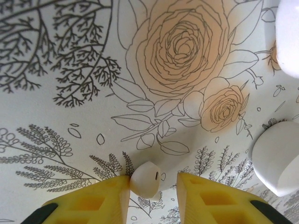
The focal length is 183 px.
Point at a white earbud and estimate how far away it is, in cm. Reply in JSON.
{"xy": [145, 180], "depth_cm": 8.4}
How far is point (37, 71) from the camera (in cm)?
5.1
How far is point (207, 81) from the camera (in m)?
0.08
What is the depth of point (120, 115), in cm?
7.0
